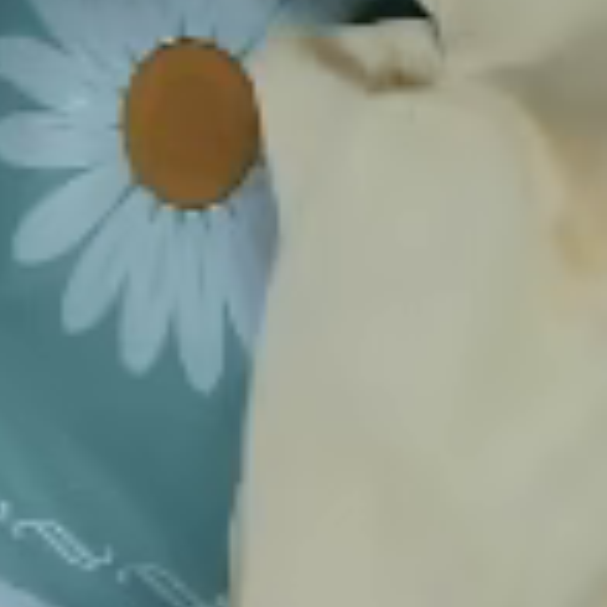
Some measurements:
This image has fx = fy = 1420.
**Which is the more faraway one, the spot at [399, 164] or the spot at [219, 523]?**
The spot at [219, 523]

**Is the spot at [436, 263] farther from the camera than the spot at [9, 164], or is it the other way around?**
The spot at [9, 164]

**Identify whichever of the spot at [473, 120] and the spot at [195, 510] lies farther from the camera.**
The spot at [195, 510]

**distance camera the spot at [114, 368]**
35.7 centimetres

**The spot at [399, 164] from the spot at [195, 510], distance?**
14.7 centimetres

